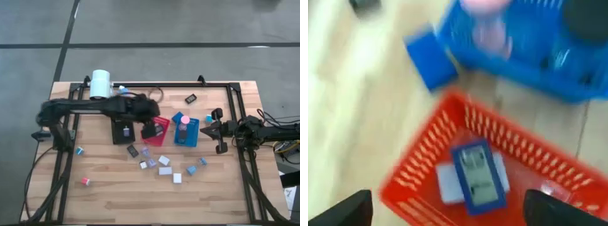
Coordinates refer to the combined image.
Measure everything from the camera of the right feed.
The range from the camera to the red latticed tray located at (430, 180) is 28 centimeters.
